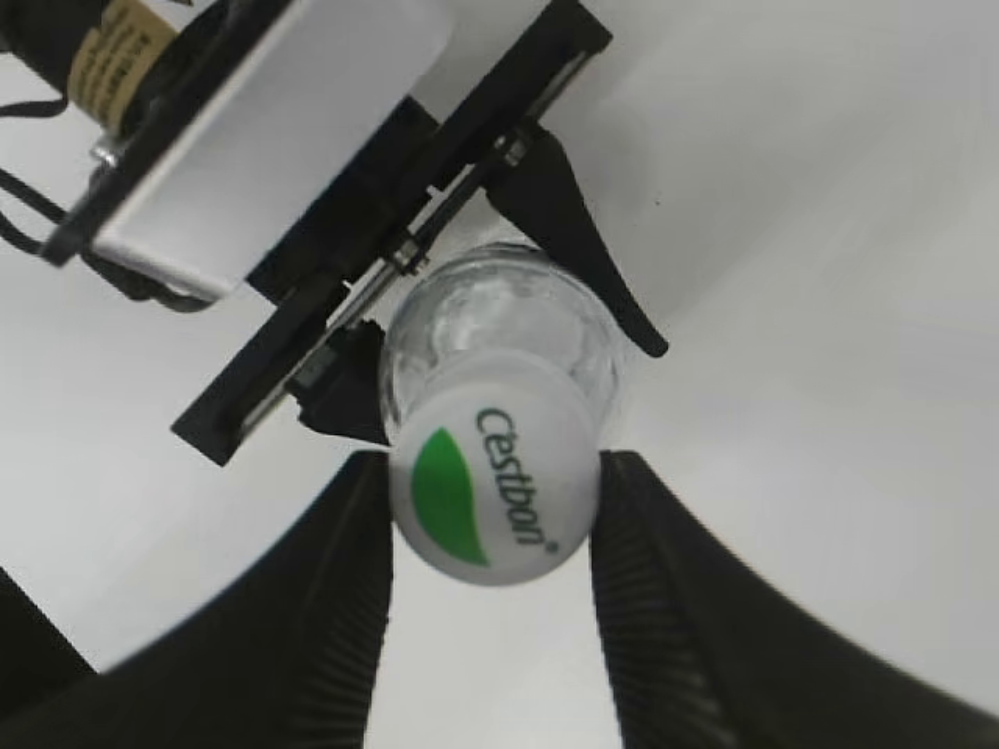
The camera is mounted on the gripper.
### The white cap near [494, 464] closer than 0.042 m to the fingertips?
Yep

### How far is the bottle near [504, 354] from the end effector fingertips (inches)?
1.0 in

